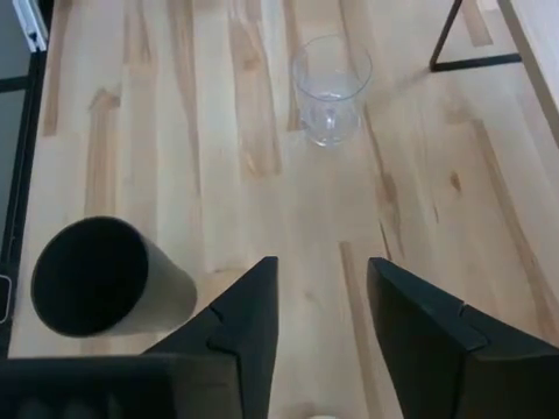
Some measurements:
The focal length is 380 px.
Work out where to send the fingers, relative to themselves, to reach the shelf leg at pixel (478, 63). In m, please. Answer in a sentence.
Answer:
Move 0.197 m to the right, 0.061 m up and 0.369 m forward.
In this wrist-cam shot, is the black cup at pixel (101, 279) on the left or the right side of the fingers? Answer in a sentence.
Answer:
The answer is left.
How should the TCP move vertically in its camera image, up or down, to point straight at the black cup at pixel (101, 279)? Answer in a sentence.
Answer:
Move the hand down.
How far in front of the end effector tip, along its axis, is the black cup at pixel (101, 279) (m)? Tell me briefly.
Answer:
0.160 m along the approach axis.
